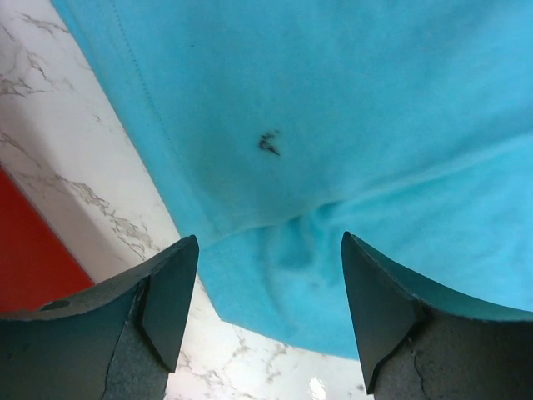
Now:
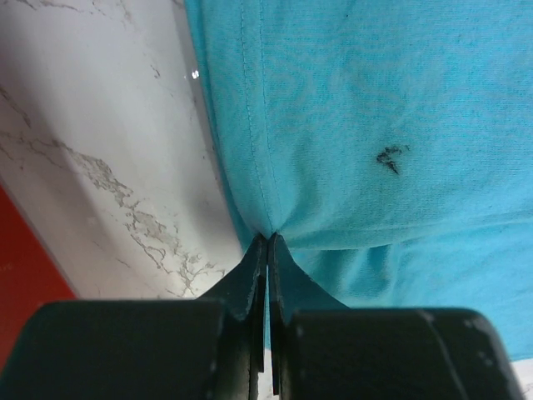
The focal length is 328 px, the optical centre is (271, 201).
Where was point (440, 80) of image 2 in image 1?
[292, 72]
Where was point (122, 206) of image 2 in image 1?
[105, 214]
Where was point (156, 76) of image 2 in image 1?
[98, 120]
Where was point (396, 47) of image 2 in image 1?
[245, 57]
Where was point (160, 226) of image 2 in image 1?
[133, 226]
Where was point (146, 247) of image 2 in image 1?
[130, 244]
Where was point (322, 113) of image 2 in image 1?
[212, 120]
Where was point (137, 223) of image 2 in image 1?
[119, 226]
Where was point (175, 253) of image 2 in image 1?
[150, 247]
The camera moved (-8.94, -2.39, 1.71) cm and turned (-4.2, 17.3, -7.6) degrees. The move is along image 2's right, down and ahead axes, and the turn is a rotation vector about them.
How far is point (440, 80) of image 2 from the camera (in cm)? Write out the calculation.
Same point in image 1: (292, 72)
Lens distortion: small
Corrected for the turn = (292, 72) rotated by (4.2, -17.3, 7.6) degrees = (211, 38)
Disparity in x = 211 - 440 = -229 px
Pixels from centre = 211 - 271 = -60 px
Depth = (focal length × move right - pixels from centre × move ahead) / disparity = (328 × (-8.94) - (-60) × 1.71) / (-229) = (-2932.32 - (-102.6)) / (-229) = -2829.72 / (-229) = 12.4 cm
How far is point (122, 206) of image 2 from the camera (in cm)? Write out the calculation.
Same point in image 1: (105, 214)
Lens distortion: small
Corrected for the turn = (105, 214) rotated by (4.2, -17.3, 7.6) degrees = (-46, 155)
Disparity in x = -46 - 122 = -168 px
Pixels from centre = -46 - 271 = -317 px
Depth = (focal length × move right - pixels from centre × move ahead) / disparity = (328 × (-8.94) - (-317) × 1.71) / (-168) = (-2932.32 - (-542.07)) / (-168) = -2390.25 / (-168) = 14.2 cm
